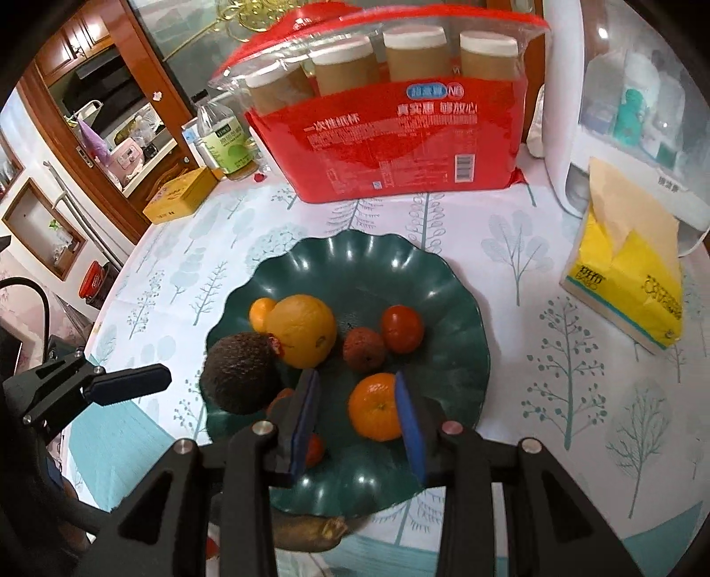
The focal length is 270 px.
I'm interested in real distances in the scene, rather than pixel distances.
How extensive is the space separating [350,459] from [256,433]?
0.124 meters

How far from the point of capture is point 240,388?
17.1 cm

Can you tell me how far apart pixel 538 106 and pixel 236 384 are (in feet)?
1.702

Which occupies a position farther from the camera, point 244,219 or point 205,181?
point 205,181

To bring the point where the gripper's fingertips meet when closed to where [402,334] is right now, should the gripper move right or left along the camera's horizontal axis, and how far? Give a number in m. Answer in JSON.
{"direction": "right", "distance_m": 0.031}

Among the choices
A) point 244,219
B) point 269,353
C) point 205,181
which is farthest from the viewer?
point 205,181

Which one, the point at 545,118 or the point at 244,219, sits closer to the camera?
the point at 545,118

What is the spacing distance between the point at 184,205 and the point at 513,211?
53.2 cm

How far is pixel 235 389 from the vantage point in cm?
17.0

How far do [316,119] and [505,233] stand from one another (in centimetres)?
21.5

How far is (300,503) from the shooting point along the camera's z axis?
14.7 centimetres

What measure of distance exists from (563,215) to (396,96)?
0.726 ft

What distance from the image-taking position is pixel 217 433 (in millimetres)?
186

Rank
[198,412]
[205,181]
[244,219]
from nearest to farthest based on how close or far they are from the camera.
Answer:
[198,412]
[244,219]
[205,181]

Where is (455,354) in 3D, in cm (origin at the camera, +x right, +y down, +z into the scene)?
(7.0, 3.5, 18.2)

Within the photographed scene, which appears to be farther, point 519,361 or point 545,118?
point 545,118

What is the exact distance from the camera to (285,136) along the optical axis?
0.225m

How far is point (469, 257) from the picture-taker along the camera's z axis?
0.775 feet

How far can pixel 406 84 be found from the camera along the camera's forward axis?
6.64 inches

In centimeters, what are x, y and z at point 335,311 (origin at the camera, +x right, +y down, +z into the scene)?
(-1.8, 0.5, 23.5)

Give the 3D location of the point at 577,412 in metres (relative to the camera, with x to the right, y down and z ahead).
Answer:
(0.170, 0.083, 0.143)

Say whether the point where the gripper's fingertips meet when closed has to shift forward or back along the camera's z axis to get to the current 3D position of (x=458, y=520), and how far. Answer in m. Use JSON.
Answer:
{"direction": "back", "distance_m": 0.086}

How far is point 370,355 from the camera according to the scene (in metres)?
0.182

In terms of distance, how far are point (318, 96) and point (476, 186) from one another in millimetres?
198

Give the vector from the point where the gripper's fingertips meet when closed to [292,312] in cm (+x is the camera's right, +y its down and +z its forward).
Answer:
(-4.5, -3.1, 5.7)

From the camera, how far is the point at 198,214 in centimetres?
42.7

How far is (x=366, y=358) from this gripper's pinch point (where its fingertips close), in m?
0.054
